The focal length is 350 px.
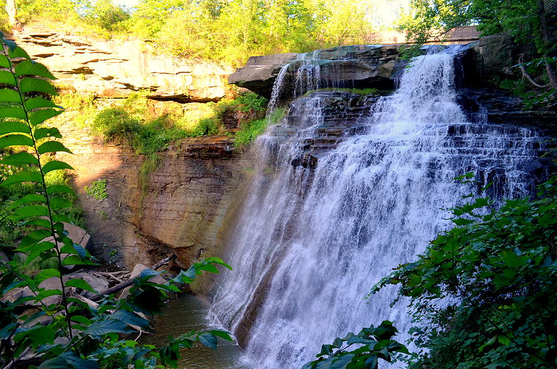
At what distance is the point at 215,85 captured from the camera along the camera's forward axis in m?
17.2

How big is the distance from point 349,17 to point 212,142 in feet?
45.7

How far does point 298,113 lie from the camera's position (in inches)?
503

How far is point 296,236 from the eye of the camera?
30.5 ft

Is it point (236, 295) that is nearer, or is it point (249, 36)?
point (236, 295)

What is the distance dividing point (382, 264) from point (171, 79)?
47.3 ft

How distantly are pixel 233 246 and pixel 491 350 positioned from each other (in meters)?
9.20

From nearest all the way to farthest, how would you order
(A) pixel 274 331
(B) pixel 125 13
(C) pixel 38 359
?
(C) pixel 38 359 < (A) pixel 274 331 < (B) pixel 125 13

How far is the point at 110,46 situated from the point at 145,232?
9442 millimetres

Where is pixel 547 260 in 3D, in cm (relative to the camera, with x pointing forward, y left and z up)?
(214, -163, -46)

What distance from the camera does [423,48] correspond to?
13.7 m

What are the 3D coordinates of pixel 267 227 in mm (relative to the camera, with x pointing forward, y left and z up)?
(10588, 320, -1301)

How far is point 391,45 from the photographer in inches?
528

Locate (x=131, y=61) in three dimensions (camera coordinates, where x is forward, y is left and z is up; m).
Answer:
(17.18, 7.23, 6.05)

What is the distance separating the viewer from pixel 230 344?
8.25 metres

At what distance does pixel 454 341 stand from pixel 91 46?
62.1 ft

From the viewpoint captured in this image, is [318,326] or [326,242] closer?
[318,326]

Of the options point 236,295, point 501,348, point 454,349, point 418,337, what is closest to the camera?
point 501,348

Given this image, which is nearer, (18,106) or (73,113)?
(18,106)

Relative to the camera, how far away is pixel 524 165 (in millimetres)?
7112

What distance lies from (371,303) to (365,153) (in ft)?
12.9

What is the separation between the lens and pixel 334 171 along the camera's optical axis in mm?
9176

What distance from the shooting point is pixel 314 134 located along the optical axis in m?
11.2
